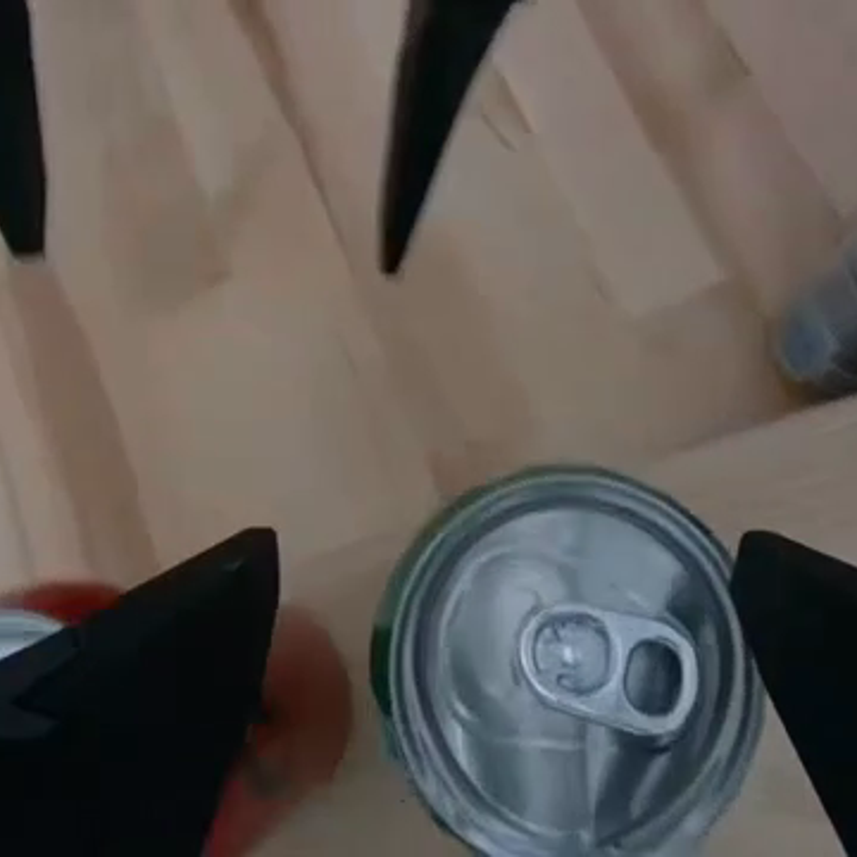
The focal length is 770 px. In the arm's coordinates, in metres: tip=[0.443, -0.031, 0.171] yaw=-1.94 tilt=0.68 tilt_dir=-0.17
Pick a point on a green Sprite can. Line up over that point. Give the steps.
Green Sprite can: pixel (567, 686)
Spot straight below the gripper: (524, 577)
Gap right in the picture ≈ 0.006 m
Gap up in the picture ≈ -0.016 m
Picture right, in the arm's axes = (cos(yaw), sin(yaw)) = (cos(-1.94), sin(-1.94)) = (-0.361, -0.933)
Picture up, in the arm's axes = (-sin(yaw), cos(yaw)) = (0.933, -0.361)
Move = gap right * picture right + gap up * picture up = 0.006 * (-0.361, -0.933) + (-0.016) * (0.933, -0.361) = (-0.017, 0.000) m
Target = tip + move = (0.443, -0.031) + (-0.017, 0.000) = (0.426, -0.031) m
Distance to move = sqrt((-0.017)^2 + 0.000^2) = 0.017 m
Lined up to begin with (within 0.02 m)? 0.017 < 0.02, so yes
